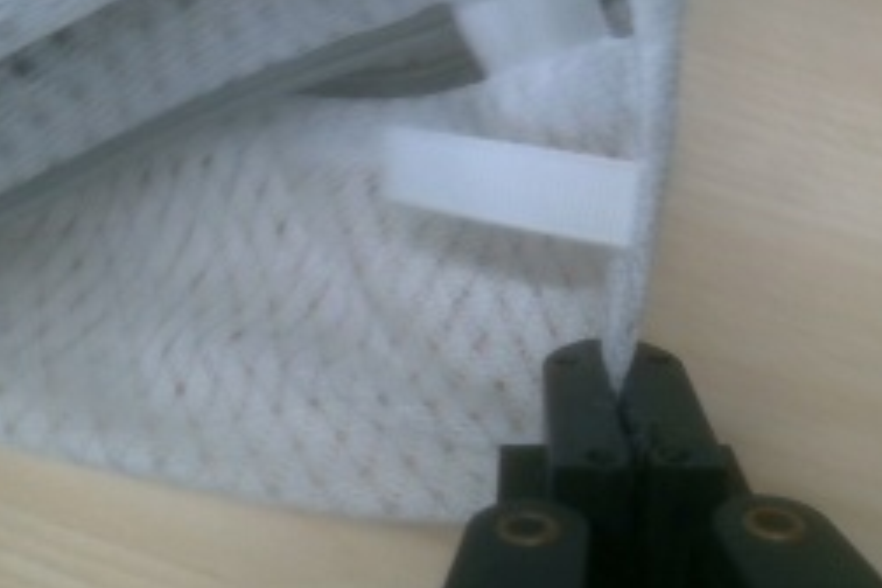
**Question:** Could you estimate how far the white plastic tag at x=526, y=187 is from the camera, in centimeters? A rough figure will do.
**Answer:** The white plastic tag at x=526, y=187 sits about 13 centimeters away.

